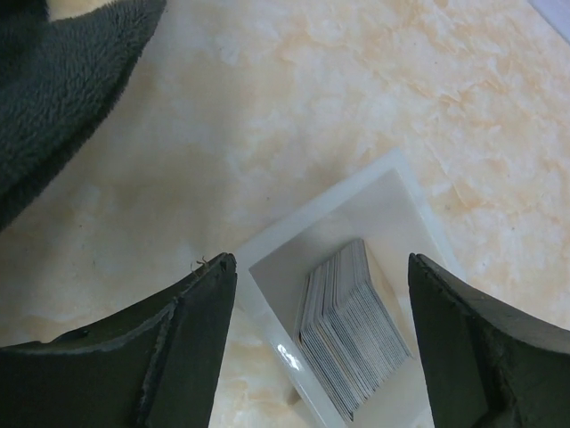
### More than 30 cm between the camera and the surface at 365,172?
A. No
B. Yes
A

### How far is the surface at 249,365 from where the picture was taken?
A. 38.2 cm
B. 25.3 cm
B

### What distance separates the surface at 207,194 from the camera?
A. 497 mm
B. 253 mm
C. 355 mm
B

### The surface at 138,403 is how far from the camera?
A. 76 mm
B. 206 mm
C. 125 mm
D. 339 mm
A

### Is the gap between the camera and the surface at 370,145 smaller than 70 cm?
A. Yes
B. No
A

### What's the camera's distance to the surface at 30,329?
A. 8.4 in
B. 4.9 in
A

